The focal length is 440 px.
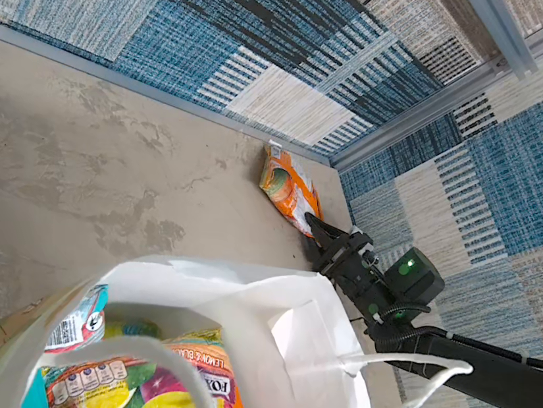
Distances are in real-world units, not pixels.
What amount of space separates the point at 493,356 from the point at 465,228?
1.140ft

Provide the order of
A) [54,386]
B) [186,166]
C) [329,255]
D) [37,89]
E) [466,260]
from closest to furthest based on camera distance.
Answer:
[54,386] < [37,89] < [186,166] < [329,255] < [466,260]

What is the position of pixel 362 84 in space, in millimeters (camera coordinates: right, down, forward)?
(155, -193, 812)

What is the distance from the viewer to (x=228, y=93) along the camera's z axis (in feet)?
2.390

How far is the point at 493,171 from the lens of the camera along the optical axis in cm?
83.4

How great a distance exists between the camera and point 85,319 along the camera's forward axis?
23.4cm

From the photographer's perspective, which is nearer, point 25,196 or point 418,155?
point 25,196

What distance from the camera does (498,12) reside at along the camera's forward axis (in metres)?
0.641

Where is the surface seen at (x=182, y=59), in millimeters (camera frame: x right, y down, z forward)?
(-129, -187, 637)

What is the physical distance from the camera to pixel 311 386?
0.283m

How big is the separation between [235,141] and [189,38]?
0.173m

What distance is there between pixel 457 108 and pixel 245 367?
74.4 centimetres

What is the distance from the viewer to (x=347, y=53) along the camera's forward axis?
730 millimetres

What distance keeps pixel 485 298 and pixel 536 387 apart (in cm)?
32.9

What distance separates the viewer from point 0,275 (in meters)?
0.373

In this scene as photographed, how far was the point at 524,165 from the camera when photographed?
2.633 feet

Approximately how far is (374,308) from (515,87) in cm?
46.3

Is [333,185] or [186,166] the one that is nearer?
[186,166]

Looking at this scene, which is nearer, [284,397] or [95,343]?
[95,343]

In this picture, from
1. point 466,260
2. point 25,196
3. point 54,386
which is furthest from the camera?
point 466,260

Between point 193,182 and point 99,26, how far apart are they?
21.2 cm

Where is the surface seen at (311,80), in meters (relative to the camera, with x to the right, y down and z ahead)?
(0.062, -0.189, 0.767)

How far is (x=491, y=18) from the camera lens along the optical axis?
0.645 metres
